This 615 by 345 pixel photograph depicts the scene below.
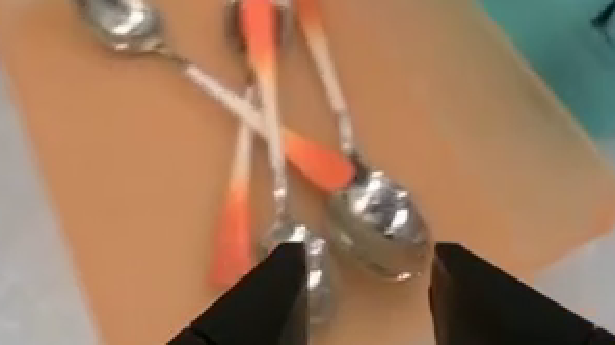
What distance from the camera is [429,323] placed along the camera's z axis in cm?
27.6

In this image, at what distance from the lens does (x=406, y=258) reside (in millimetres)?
269

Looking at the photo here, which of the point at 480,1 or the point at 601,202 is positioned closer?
the point at 601,202

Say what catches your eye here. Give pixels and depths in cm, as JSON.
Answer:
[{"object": "orange tray", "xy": [115, 88], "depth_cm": 31.4}]

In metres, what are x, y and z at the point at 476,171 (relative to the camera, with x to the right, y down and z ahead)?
(0.078, -0.001, 0.311)

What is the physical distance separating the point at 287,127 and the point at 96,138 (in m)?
0.086

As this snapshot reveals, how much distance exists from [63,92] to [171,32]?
6.1 cm

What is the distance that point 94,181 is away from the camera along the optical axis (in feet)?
0.950

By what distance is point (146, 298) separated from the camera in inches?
10.54

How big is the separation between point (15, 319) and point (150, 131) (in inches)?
3.79

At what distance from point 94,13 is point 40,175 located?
0.269 ft

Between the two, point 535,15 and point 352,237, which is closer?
point 352,237

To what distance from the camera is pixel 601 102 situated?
30.0 centimetres

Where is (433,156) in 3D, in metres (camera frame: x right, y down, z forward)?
(0.058, -0.007, 0.314)

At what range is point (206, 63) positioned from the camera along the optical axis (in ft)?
1.070

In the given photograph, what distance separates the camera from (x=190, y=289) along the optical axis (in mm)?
271

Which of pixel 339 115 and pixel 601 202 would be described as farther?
pixel 339 115

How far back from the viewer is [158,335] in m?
0.261
